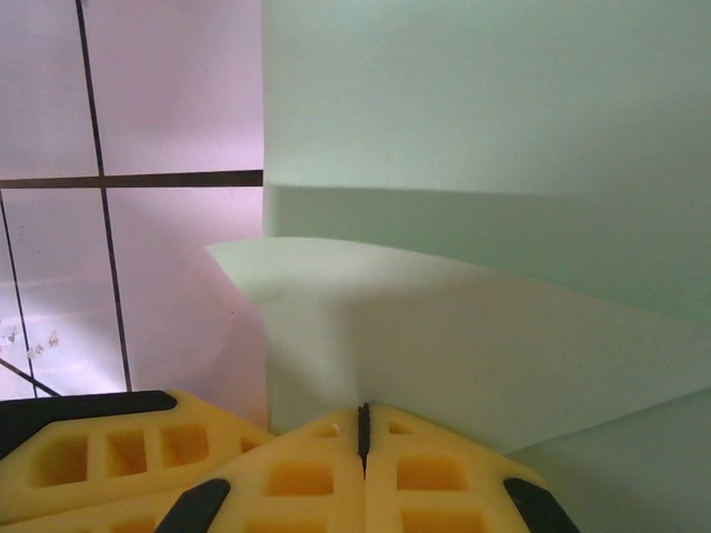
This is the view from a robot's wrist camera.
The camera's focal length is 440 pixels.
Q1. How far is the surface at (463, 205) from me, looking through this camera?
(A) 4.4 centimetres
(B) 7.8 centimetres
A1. B

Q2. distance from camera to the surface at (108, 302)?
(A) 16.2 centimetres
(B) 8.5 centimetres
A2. A

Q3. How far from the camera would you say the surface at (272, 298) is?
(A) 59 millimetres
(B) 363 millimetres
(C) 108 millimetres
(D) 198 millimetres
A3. C

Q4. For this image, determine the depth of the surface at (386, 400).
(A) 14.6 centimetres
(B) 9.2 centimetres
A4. B

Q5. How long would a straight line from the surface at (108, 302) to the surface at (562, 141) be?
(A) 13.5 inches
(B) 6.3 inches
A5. B

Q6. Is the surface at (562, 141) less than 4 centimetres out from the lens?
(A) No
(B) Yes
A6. A

